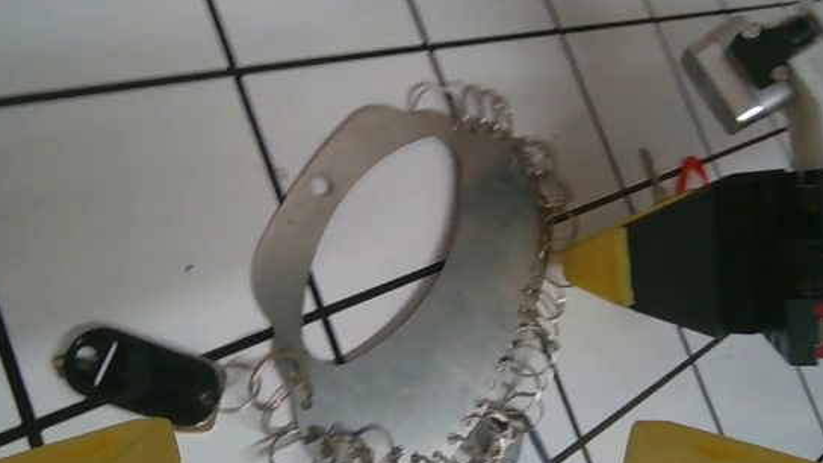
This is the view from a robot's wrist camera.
**In millimeters, how far is the small red-tagged key from the fingertips along x, y and z, given camera axes x right, y down, z forward? Positive values mean it lies in that axis's positive direction from the fingertips.**
(180, -69, 274)

**The camera defines the axes x right, y down, z forward. What's the position of the black oval tag relative to it in millimeters?**
(-80, 46, 187)

